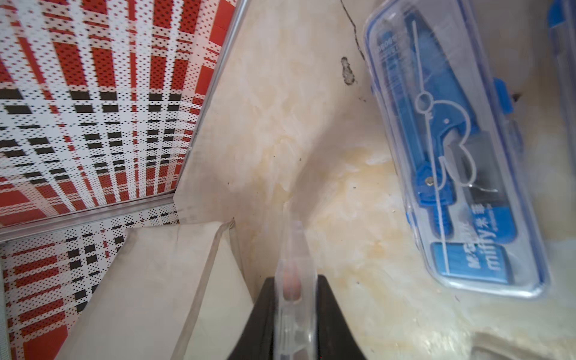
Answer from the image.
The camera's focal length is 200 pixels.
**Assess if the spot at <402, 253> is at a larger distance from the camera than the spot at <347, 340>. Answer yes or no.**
yes

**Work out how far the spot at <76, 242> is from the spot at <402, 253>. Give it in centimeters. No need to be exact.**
Somewhere around 87 cm.

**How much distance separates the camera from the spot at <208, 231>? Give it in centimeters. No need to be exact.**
Roughly 26 cm.

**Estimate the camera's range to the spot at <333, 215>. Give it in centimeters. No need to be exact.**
It's 18 cm away.

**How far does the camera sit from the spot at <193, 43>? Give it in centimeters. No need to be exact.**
About 33 cm.

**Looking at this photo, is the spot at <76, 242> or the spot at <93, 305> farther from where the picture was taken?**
The spot at <76, 242>, by depth.

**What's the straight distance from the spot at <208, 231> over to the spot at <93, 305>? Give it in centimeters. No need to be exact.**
The distance is about 14 cm.

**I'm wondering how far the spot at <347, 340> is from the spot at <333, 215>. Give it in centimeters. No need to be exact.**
Roughly 12 cm.

